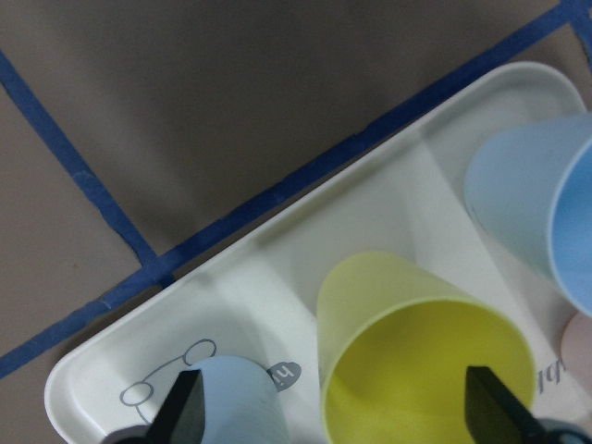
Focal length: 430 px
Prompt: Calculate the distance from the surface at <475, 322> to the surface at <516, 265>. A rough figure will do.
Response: 8 centimeters.

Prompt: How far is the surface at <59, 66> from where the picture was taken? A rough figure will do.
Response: 19 centimeters.

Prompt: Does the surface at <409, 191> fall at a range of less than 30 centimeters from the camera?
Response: Yep.

